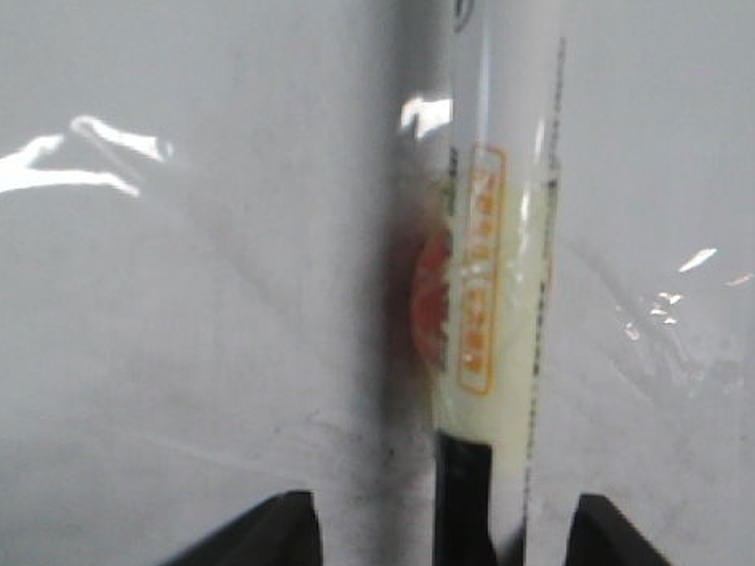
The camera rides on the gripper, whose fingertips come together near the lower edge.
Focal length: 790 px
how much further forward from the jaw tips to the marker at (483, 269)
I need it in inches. Around 0.4 inches forward.
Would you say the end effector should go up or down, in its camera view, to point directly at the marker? Up, as the camera sees it.
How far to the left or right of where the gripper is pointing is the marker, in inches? For the marker: 0.2 inches to the right.
